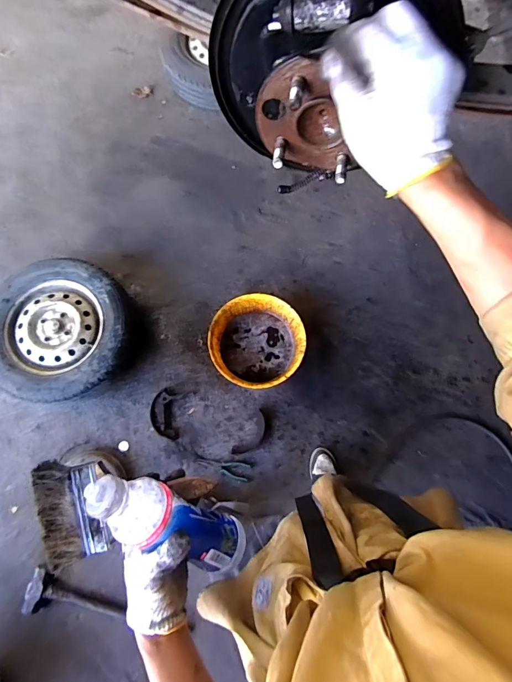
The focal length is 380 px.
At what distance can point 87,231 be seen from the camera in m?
1.69

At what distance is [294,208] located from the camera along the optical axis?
1.69 m

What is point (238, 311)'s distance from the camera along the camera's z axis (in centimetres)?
150.0

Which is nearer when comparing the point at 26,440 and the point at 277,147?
the point at 277,147

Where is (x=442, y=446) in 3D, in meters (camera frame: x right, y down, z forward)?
(0.689, 0.390, 1.416)

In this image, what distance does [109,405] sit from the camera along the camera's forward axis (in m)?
1.47

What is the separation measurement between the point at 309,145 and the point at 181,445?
1.23 m

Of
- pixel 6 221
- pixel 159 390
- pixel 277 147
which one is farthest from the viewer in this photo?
pixel 6 221

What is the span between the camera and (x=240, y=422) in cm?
145.4

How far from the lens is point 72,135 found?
1736 mm

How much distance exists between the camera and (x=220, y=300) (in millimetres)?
1597

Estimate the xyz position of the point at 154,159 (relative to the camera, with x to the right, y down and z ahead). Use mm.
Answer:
(-464, -829, 1750)

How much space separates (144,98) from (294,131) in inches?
71.99

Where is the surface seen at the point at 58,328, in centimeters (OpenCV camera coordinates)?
(-73.0, -4.6, 141.2)

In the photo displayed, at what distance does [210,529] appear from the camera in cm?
45.8

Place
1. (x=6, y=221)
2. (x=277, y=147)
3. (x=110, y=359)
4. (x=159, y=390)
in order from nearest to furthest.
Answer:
(x=277, y=147)
(x=110, y=359)
(x=159, y=390)
(x=6, y=221)

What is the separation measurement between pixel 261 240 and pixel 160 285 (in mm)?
478

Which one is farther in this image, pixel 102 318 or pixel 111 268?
pixel 111 268

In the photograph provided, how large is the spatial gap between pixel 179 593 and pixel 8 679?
132.5 cm

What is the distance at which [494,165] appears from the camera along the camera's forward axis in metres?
1.77

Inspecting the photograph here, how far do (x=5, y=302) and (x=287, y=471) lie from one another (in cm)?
121.9

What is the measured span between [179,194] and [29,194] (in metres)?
0.66
